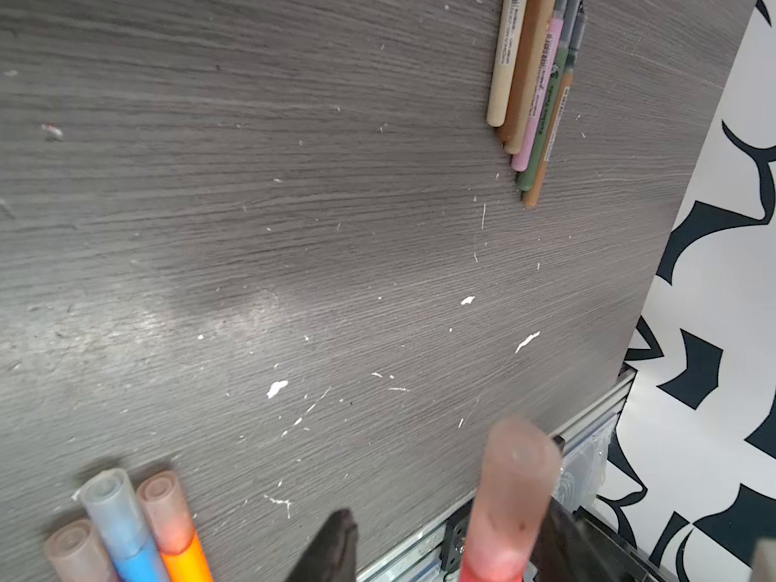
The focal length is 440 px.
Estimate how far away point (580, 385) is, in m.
0.54
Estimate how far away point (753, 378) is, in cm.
57.1
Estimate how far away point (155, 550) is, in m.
0.19
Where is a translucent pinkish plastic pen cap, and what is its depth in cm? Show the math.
Location: (504, 521)
Endpoints: (477, 493), (545, 510)
Size in pixels = √((545 - 477)² + (510 - 493)²) = 70 px
Actual size ≈ 1.4 cm
Depth = focal length × actual size / size in pixels = 440 × 1.4 / 70 = 8.8 cm
